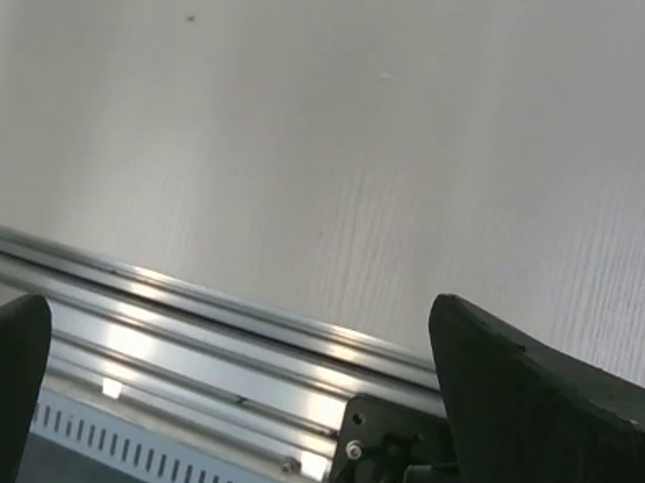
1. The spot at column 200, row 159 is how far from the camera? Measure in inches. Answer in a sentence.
The depth of the spot at column 200, row 159 is 18 in.
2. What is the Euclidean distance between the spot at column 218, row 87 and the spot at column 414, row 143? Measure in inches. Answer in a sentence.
The actual distance between the spot at column 218, row 87 and the spot at column 414, row 143 is close to 6 in.
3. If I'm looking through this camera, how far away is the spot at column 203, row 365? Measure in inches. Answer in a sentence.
The spot at column 203, row 365 lies at roughly 19 in from the camera.
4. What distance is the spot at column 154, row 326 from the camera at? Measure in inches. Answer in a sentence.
Along the camera's viewing axis, the spot at column 154, row 326 is 19 in out.
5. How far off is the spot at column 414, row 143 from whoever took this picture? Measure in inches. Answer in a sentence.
The distance between the camera and the spot at column 414, row 143 comes out to 17 in.
